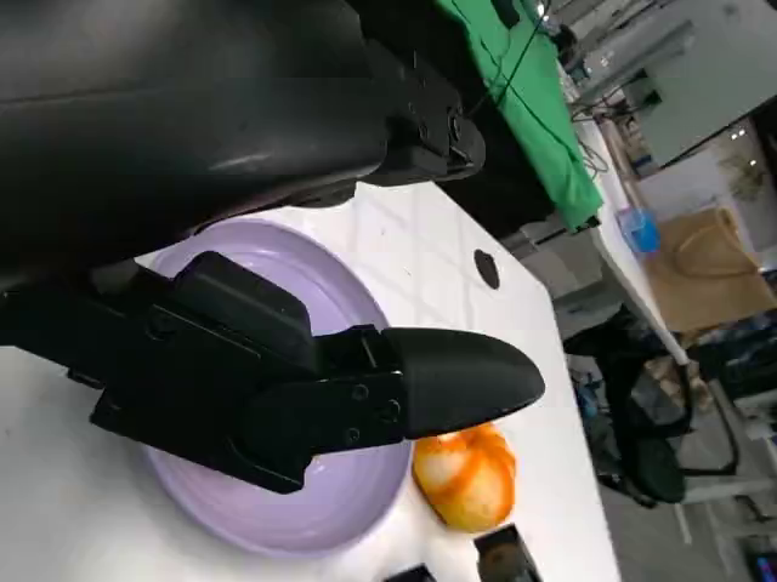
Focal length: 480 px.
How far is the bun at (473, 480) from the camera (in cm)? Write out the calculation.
Real size ≈ 7.4 cm
Edge pixels: (423, 494), (516, 470)
Size in the image = sqrt((516 - 423)^2 + (494 - 470)^2) = 96 px
Distance from the camera = focal length * real size / size in the image = 480 * 7.4 / 96 = 37.0 cm
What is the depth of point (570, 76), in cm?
158.0
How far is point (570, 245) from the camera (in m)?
1.010
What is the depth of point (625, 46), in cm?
135.3
